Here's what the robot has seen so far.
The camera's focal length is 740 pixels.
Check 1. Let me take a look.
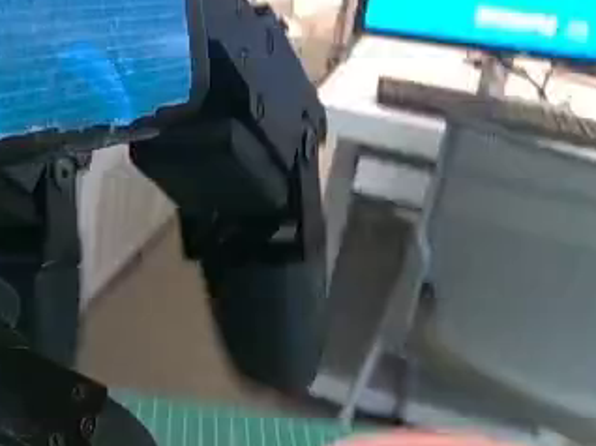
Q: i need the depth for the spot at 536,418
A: Somewhere near 1.18 m.
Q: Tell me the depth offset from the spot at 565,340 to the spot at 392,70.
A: The spot at 392,70 is farther by 0.48 m.
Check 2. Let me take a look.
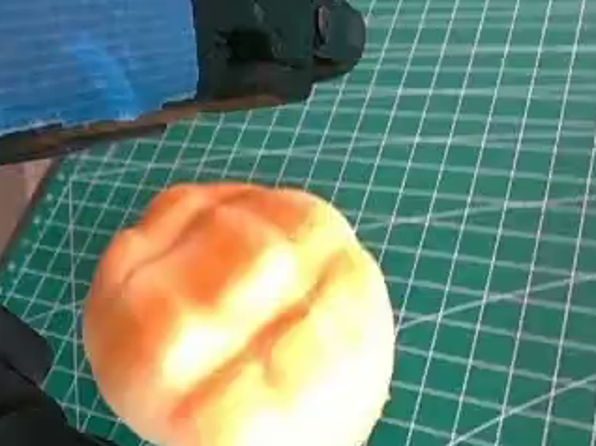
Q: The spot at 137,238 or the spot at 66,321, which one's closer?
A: The spot at 137,238 is the nearer one.
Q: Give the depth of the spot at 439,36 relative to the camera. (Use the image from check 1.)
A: 1.36 m or so.
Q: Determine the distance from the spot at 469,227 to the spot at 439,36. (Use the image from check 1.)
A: They're about 0.39 m apart.
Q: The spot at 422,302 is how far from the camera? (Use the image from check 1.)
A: 1.27 m.
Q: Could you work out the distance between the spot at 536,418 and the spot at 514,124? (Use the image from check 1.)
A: ~0.48 m
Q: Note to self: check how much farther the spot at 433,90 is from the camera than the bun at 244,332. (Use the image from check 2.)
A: Something like 0.08 m.
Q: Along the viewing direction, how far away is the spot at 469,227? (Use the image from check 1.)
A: Roughly 1.16 m.
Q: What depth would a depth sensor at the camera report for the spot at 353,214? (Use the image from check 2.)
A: 0.22 m.
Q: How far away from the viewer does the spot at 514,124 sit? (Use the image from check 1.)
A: 1.30 m.
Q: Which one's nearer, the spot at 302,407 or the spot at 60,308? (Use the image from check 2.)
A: The spot at 302,407 sits closer.
